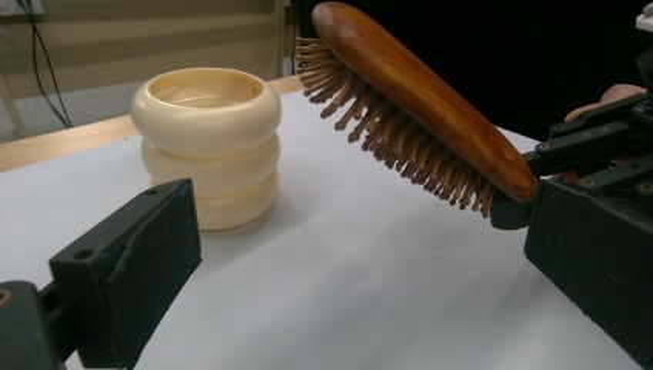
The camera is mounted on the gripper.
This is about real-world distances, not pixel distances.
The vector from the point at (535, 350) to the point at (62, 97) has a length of 1.575 metres.
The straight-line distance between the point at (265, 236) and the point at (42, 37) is 1.363 metres.
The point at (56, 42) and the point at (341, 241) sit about 1.404 metres from each other.
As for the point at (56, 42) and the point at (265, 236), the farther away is the point at (56, 42).
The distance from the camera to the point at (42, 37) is 1.122 metres.
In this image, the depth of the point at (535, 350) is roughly 0.206 metres.
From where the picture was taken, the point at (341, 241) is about 0.267 metres away.
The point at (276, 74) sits 1.844 metres from the camera.
